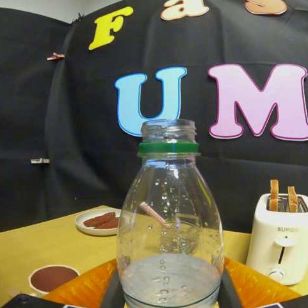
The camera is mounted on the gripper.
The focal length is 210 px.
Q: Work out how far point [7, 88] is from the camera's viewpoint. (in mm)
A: 867 mm
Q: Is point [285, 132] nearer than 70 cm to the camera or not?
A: yes
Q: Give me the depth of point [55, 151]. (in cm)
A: 103.6 cm
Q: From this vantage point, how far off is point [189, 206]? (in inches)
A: 3.7 in
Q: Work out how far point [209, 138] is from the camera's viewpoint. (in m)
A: 0.659 m
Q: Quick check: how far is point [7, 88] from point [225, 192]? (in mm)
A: 1186 mm
